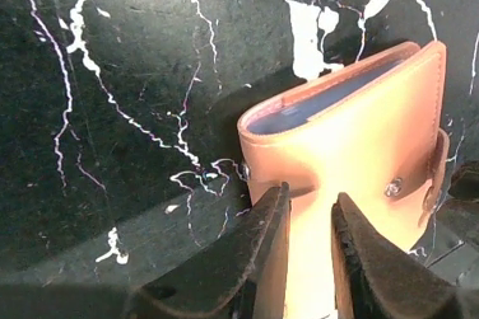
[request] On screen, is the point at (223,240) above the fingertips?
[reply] No.
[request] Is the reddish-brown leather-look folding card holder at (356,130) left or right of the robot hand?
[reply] To reach the reddish-brown leather-look folding card holder at (356,130), the hand has to go right.
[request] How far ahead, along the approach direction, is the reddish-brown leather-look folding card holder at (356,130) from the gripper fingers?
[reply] In the gripper's forward direction, the gap from the tips to the reddish-brown leather-look folding card holder at (356,130) measures 2 centimetres.
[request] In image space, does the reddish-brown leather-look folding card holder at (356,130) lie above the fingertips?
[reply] Yes.
